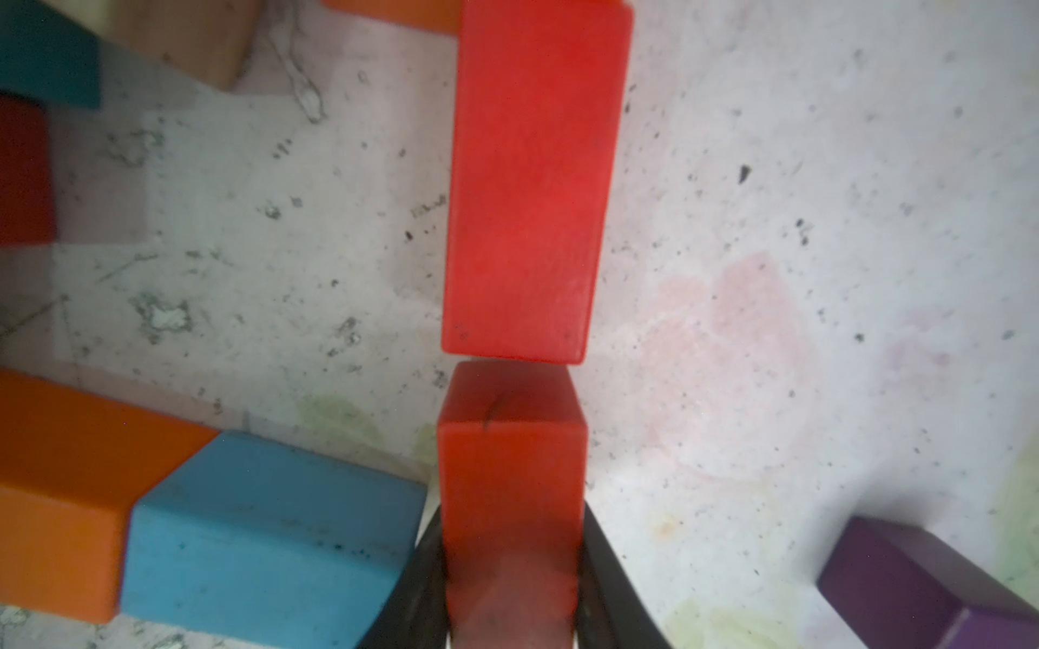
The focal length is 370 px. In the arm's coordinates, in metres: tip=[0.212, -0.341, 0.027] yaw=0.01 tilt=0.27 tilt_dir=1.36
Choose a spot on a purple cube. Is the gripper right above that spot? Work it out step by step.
Purple cube: pixel (911, 596)
Where the gripper would land: (510, 484)
Offset right in the image: about 0.112 m
Offset up in the image: about -0.025 m
Image right, in the arm's axes = (cos(yaw), sin(yaw)) = (cos(0.01), sin(0.01)) = (1.000, 0.010)
Image up, in the arm's axes = (-sin(yaw), cos(yaw)) = (-0.010, 1.000)
Move = offset right * image right + offset up * image up = 0.112 * (1.000, 0.010) + (-0.025) * (-0.010, 1.000) = (0.112, -0.024) m
New position = tip + move = (0.212, -0.341) + (0.112, -0.024) = (0.324, -0.365) m
Length of the move = sqrt(0.112^2 + (-0.024)^2) = 0.115 m
Lined up (within 0.02 m)? 0.115 >= 0.02, so no
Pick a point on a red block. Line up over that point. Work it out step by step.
Red block: pixel (543, 52)
Where the gripper would land: (510, 484)
Offset right in the image: about 0.004 m
Offset up in the image: about 0.096 m
Image right, in the arm's axes = (cos(yaw), sin(yaw)) = (cos(0.01), sin(0.01)) = (1.000, 0.010)
Image up, in the arm's axes = (-sin(yaw), cos(yaw)) = (-0.010, 1.000)
Move = offset right * image right + offset up * image up = 0.004 * (1.000, 0.010) + 0.096 * (-0.010, 1.000) = (0.003, 0.096) m
New position = tip + move = (0.212, -0.341) + (0.003, 0.096) = (0.215, -0.245) m
Length of the move = sqrt(0.003^2 + 0.096^2) = 0.096 m
Lined up before moving (within 0.02 m)? 0.096 >= 0.02, so no
